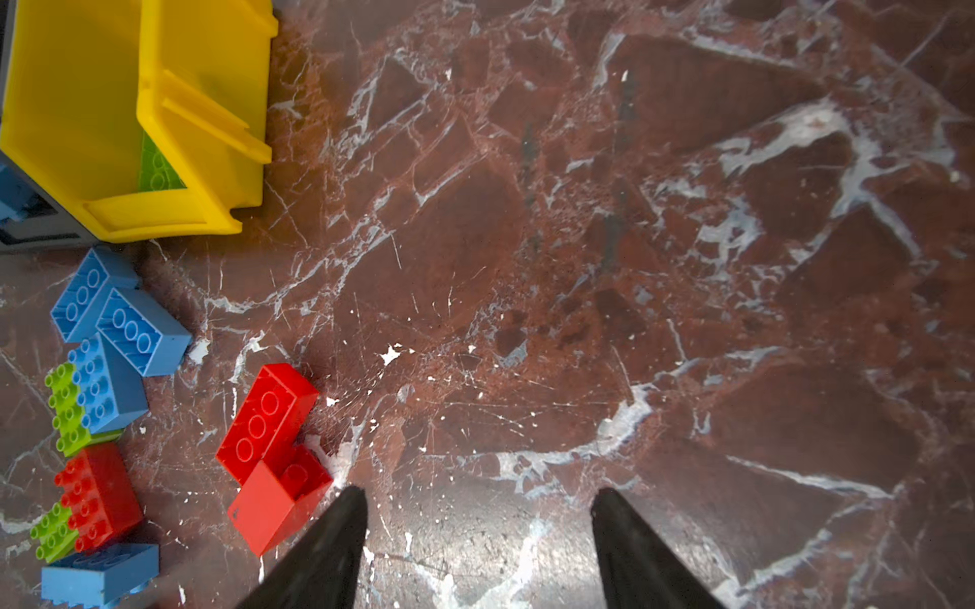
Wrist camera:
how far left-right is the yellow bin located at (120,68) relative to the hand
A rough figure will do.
25 cm left.
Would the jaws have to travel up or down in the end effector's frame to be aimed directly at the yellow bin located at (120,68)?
Up.
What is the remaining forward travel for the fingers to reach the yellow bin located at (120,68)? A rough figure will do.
22 cm.
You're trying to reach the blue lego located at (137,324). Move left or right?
Left.
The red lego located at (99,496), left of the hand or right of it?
Left.
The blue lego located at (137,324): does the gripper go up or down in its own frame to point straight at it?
Down.
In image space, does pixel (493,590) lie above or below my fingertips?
Below.
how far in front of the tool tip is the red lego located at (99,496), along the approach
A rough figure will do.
10 cm.
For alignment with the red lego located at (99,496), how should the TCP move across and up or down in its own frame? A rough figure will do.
27 cm left; 14 cm down.
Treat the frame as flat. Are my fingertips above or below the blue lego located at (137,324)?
Below.
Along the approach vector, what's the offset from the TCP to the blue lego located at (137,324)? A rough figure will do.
15 cm.
